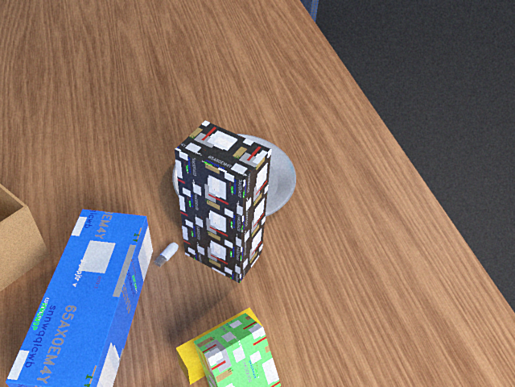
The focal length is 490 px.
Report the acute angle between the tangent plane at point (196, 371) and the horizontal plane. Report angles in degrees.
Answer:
90 degrees
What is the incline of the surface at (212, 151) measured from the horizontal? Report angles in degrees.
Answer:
0 degrees
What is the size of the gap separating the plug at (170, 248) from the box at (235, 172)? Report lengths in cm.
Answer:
1.3 cm
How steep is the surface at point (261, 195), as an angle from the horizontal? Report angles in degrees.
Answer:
90 degrees
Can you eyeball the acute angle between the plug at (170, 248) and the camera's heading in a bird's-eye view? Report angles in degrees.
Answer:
29 degrees
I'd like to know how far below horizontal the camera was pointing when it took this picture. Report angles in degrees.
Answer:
48 degrees
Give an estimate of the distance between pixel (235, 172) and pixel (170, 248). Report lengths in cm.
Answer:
22.8 cm
